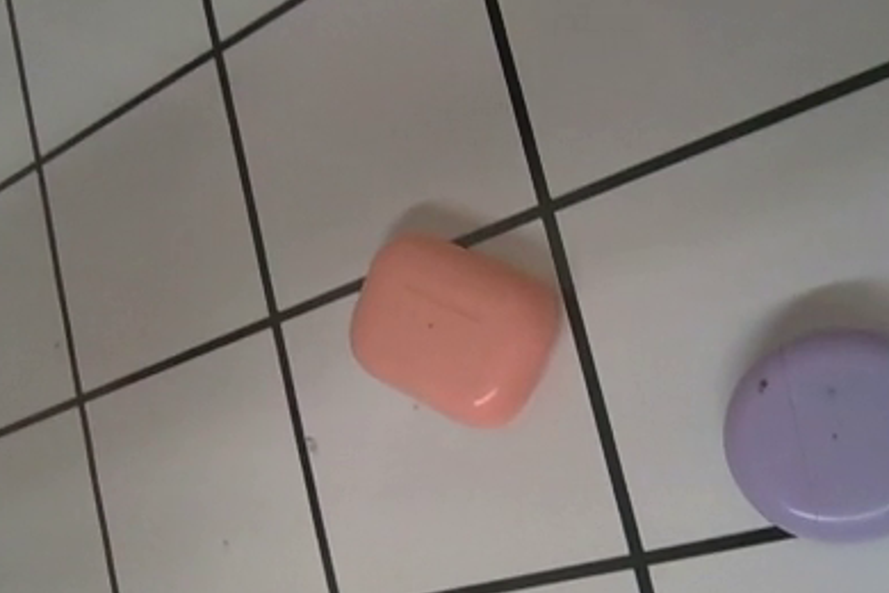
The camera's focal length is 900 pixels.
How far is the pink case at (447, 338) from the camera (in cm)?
24.8
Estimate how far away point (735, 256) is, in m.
0.227
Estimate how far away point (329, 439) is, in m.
0.291
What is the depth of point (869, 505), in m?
0.196
